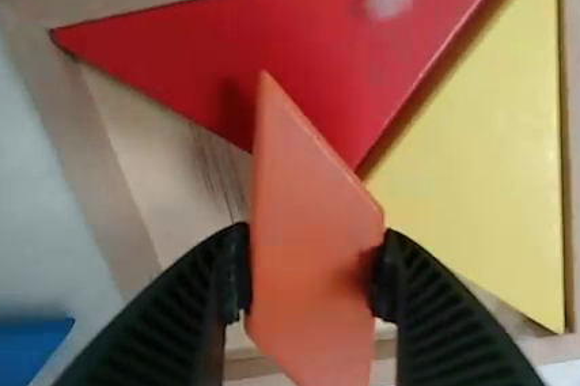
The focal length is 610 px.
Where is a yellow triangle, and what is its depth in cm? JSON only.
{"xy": [466, 181], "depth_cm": 13.5}
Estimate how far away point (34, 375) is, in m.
0.165
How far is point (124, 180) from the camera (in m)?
0.142
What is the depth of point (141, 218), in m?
0.147
